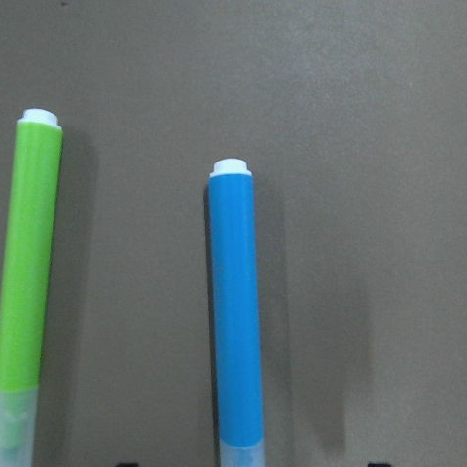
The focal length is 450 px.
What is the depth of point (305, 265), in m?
0.16
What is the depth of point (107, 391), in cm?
15.8
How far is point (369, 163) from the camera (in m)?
0.16
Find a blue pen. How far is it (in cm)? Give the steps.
Pixel: (230, 187)
Opposite edges: (214, 314), (257, 312)
Size in the image = √((257 − 214)² + (314 − 312)²) = 43 px
True size ≈ 1.4 cm
Distance = focal length × true size / size in the image = 450 × 1.4 / 43 = 14.7 cm
